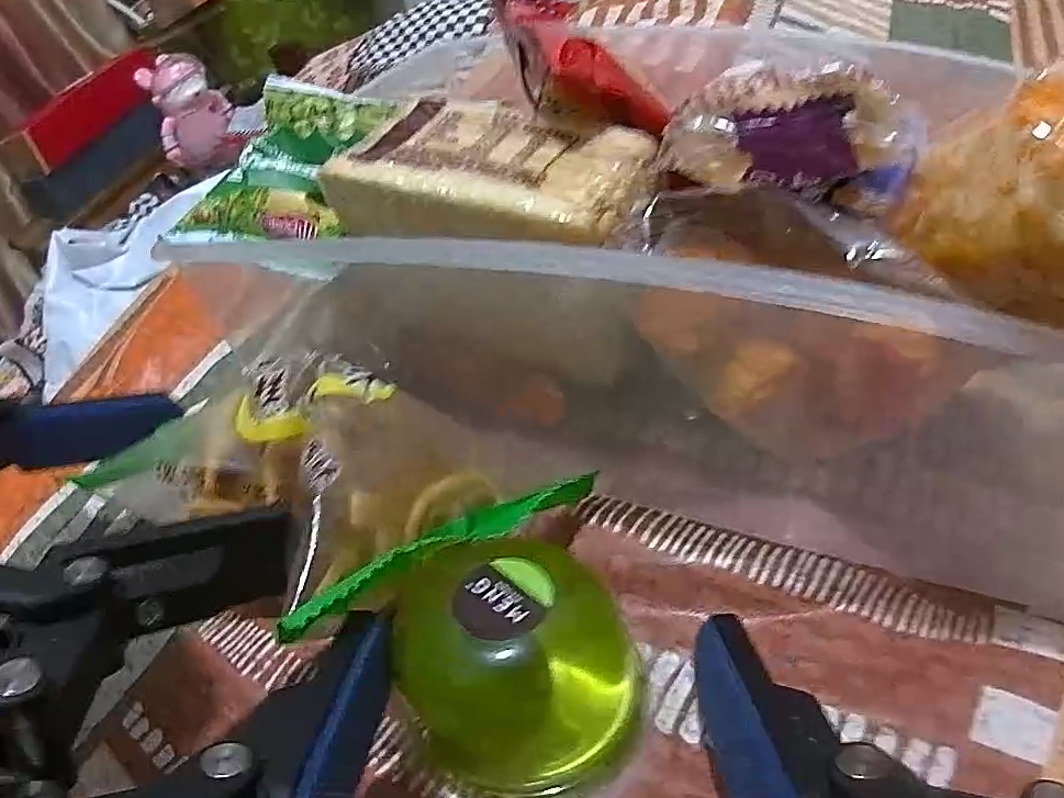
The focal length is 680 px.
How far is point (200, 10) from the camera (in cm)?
111.6
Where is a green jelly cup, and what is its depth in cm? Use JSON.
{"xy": [517, 671], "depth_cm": 10.3}
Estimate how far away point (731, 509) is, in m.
0.144
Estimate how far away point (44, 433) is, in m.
0.147
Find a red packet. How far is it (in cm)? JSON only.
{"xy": [567, 71], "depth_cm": 12.8}
